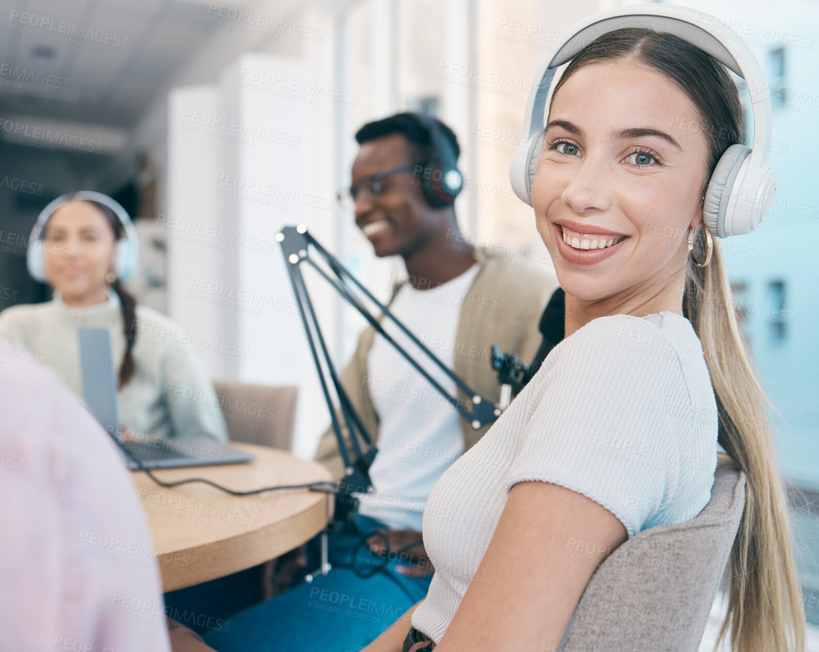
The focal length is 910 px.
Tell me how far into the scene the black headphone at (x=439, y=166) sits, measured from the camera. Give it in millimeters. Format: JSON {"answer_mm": 1576}
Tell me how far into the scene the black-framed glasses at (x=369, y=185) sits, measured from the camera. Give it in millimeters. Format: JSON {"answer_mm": 1607}
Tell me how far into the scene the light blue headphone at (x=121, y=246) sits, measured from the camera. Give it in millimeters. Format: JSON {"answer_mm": 1988}
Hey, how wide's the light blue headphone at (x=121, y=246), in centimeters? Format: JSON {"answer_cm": 20.0}
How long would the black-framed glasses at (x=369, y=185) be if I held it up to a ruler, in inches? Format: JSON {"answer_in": 6.3}
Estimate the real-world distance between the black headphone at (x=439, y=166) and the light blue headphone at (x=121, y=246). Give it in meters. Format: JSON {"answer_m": 0.800}
